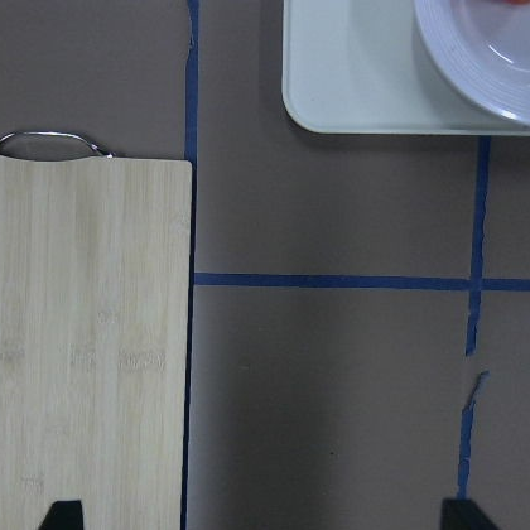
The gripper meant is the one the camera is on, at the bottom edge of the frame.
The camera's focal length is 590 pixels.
Image-frame vertical shift to point the gripper at the tray located at (347, 76): up
the tray located at (347, 76) sideways distance from gripper (inches): right by 3.7
fingertips to the tray located at (347, 76) along approach axis (inches): 13.2
